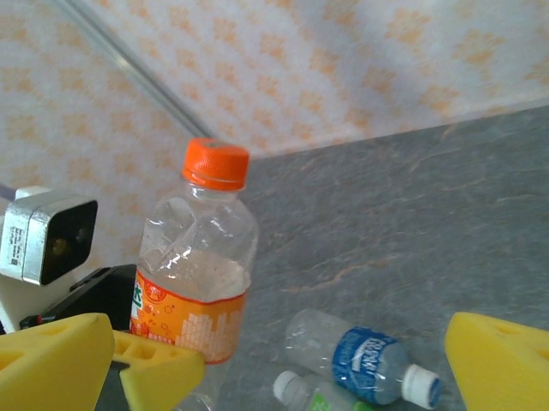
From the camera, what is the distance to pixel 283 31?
53.7cm

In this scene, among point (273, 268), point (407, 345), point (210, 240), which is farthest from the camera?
point (273, 268)

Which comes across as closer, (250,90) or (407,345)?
(407,345)

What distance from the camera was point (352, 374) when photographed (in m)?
0.314

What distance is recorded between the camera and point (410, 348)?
35.0 centimetres

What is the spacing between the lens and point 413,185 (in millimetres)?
485

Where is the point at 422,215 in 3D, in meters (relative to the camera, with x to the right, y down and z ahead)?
(0.192, 0.017, 0.445)

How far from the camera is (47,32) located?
666 mm

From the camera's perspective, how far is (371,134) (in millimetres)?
619

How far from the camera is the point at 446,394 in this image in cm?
30.7

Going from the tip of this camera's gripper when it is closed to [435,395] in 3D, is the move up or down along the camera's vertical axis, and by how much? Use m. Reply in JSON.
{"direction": "down", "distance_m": 0.130}

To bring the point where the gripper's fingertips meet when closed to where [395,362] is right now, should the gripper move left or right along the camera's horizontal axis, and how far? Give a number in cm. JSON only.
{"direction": "right", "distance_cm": 10.7}

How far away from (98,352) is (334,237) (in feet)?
1.493

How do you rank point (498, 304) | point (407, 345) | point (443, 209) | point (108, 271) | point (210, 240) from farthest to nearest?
1. point (443, 209)
2. point (407, 345)
3. point (498, 304)
4. point (108, 271)
5. point (210, 240)

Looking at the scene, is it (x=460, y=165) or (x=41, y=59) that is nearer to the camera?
(x=460, y=165)

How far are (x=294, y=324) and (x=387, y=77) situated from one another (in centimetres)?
39.4

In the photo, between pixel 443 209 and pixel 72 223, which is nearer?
pixel 72 223

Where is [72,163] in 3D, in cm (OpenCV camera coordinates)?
(-42.6, -8.2, 68.9)

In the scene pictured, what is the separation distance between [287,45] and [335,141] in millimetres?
211

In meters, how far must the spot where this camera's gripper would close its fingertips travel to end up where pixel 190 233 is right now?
0.083

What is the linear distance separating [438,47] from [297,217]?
13.30 inches

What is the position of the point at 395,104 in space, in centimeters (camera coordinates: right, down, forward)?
(19.6, -16.3, 55.6)

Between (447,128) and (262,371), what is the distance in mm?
446

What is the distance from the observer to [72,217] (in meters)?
0.181

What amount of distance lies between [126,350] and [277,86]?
57.1 centimetres

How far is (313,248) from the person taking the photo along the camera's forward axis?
533 mm

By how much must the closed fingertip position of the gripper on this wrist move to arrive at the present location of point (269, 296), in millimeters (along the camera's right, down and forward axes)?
(-13, 113, 434)
